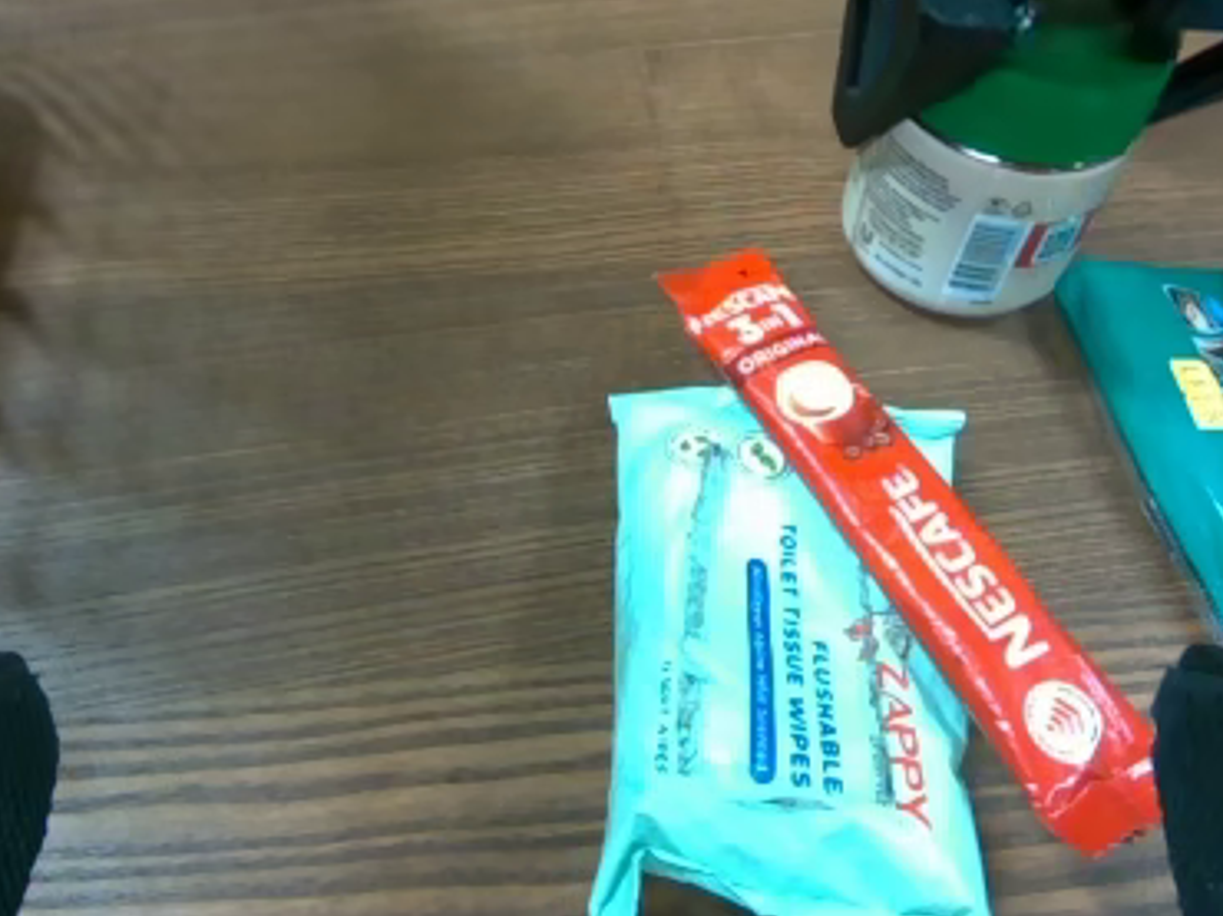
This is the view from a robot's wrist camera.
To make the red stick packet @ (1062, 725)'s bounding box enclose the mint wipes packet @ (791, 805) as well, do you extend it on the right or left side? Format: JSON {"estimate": "left"}
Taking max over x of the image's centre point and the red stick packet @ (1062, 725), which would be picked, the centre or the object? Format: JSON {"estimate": "the object"}
